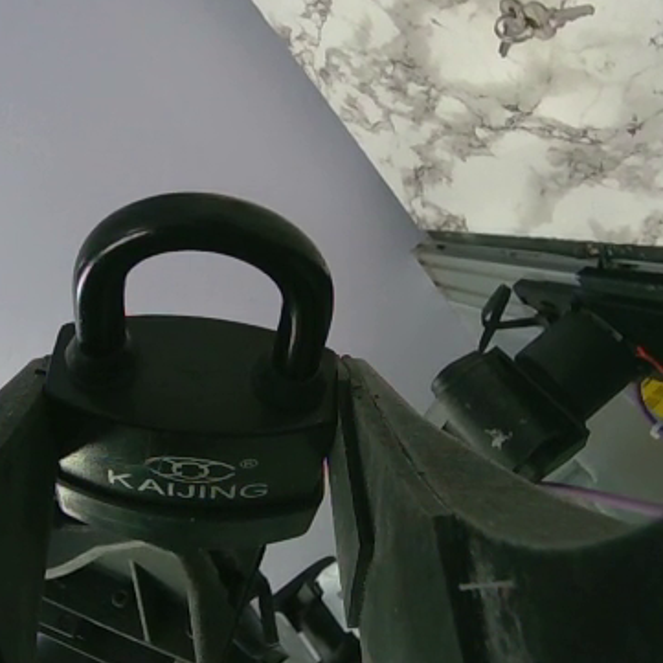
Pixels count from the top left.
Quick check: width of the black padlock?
5.1 centimeters

